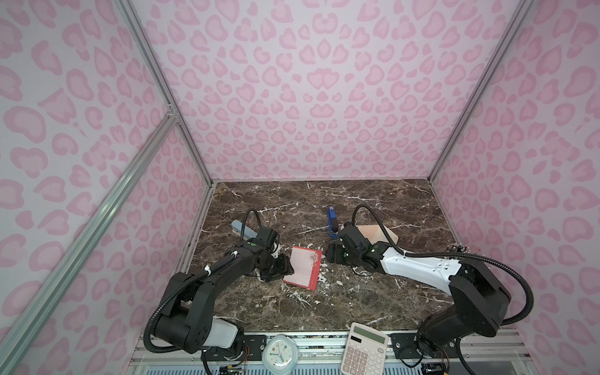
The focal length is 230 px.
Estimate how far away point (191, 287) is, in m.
0.476
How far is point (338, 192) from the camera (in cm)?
118.2
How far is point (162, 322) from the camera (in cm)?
43.7
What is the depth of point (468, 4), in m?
0.725
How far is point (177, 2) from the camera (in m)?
0.715
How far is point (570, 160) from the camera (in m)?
0.624
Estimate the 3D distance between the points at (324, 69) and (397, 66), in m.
0.269
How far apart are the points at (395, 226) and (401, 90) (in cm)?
56.6
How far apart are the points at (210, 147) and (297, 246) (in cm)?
62.7
